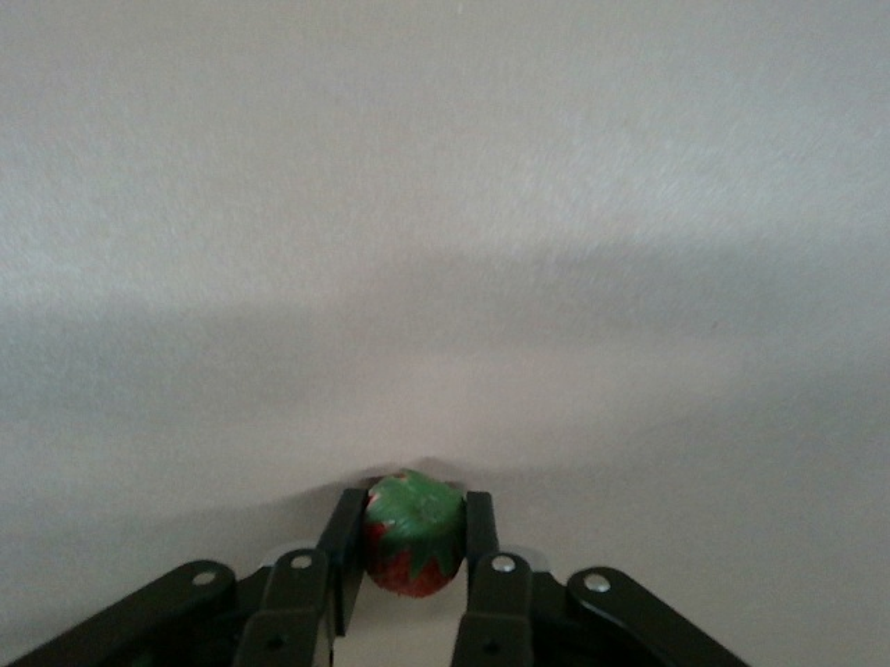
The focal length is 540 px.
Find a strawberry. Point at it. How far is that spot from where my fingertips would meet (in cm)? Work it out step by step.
Where the fingertips would meet: at (415, 543), depth: about 16.4 cm
Strawberry: at (413, 528), depth: about 14.0 cm
Ahead = object depth - fingertip depth = 14.0 - 16.4 = -2.4 cm
Right of the fingertips: about 0.1 cm
Down from the fingertips: about -1.3 cm
Total distance = sqrt(ahead^2 + right^2 + down^2) = sqrt((-2.4)^2 + 0.1^2 + (-1.3)^2) = 2.7 cm
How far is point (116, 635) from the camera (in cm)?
9.2
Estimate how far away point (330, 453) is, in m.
0.160
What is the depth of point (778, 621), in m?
0.186
